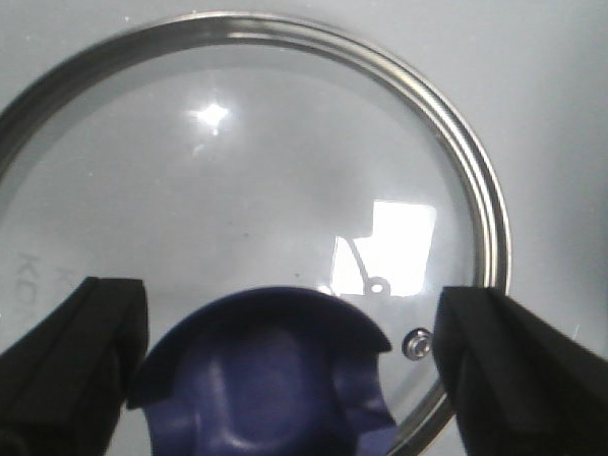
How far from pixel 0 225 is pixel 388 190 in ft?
0.378

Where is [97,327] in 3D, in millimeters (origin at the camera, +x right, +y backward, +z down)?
(-36, -87, 17)

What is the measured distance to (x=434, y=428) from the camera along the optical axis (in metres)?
0.186

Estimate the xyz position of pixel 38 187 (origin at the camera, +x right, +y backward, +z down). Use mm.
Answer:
(-75, -140, -11)

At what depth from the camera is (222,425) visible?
116mm

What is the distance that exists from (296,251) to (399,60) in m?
0.067

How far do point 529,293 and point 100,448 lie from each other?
155mm

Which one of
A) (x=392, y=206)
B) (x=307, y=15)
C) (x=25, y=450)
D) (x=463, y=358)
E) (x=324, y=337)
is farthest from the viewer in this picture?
(x=392, y=206)

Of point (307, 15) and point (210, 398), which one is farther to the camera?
point (307, 15)

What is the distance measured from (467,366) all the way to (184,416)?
61 mm

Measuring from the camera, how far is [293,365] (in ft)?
0.382

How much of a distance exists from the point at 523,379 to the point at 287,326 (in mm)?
48

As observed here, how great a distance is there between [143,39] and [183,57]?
12 millimetres

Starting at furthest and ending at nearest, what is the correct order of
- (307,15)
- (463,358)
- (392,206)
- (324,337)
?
(392,206) > (307,15) > (324,337) > (463,358)

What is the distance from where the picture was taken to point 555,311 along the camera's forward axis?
19.1cm

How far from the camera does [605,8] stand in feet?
0.511

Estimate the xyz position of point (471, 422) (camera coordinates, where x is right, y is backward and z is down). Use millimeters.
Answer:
(28, -86, 32)

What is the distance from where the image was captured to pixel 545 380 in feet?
0.266

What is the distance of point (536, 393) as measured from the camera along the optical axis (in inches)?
3.10

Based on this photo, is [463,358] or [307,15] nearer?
[463,358]

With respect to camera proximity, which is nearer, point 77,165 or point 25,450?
point 25,450

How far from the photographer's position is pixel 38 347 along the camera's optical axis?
3.22 inches

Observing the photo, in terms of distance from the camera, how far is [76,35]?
129mm
